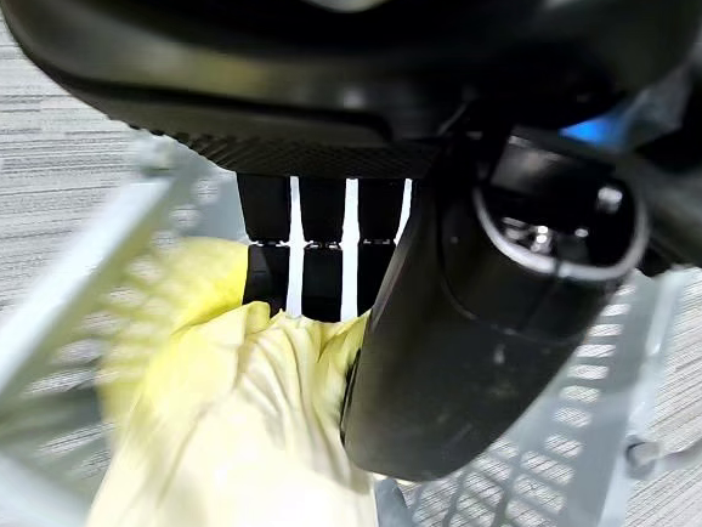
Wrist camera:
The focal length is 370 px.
(1) What is the true 3D distance from pixel (226,139) to pixel (352,78), in centimetres?
Solution: 3.1 cm
(2) the depth at pixel (226,139), in centimetres?
Solution: 6.9 cm
(3) Distance of pixel (630,1) from the lens, in centimetres?
Solution: 3.8 cm
(4) What's nearer the camera in this picture, pixel (407,441) or pixel (352,78)?
Solution: pixel (352,78)
(5) Depth estimate for pixel (536,145), please. I need it in centimetres.
Solution: 4.7 cm
